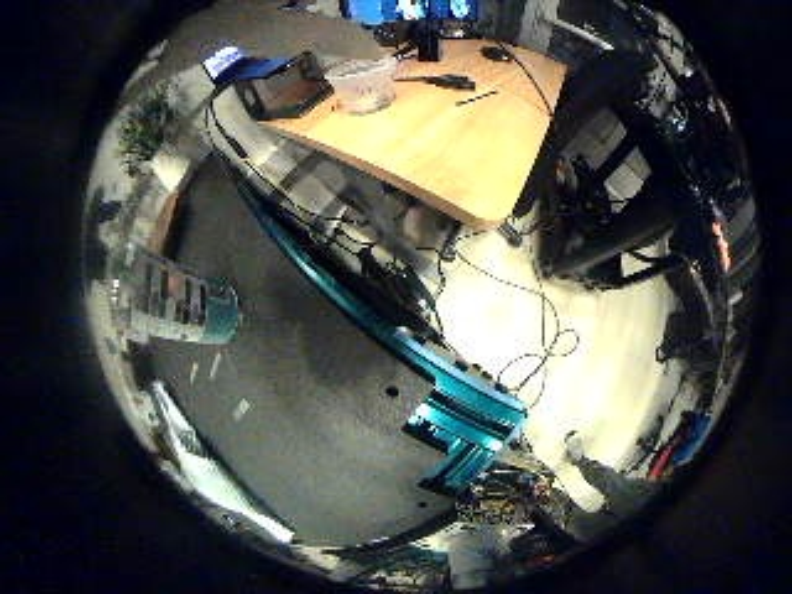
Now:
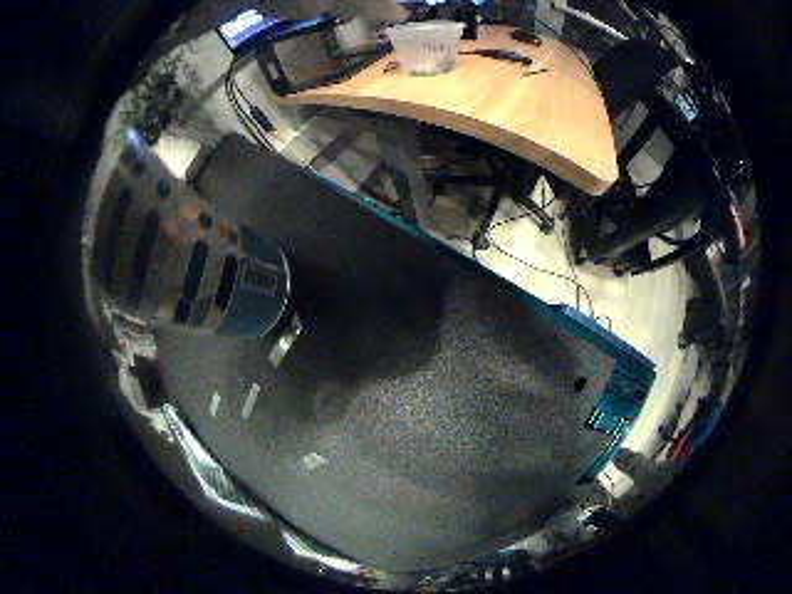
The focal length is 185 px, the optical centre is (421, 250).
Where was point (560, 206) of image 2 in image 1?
[530, 220]
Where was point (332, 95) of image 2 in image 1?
[288, 131]
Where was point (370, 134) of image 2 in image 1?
hidden
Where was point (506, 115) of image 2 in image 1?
[407, 158]
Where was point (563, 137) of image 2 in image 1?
[456, 175]
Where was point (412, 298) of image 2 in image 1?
[293, 307]
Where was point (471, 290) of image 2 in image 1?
[322, 307]
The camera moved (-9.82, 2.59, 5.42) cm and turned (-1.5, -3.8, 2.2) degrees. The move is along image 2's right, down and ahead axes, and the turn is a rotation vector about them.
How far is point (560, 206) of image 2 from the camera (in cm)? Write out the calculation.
In image 1: (530, 220)
Lens distortion: too large to triangulate
Depth ≈ 95.0 cm
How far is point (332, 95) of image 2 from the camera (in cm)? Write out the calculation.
In image 1: (288, 131)
Lens distortion: too large to triangulate
Depth ≈ 22.9 cm
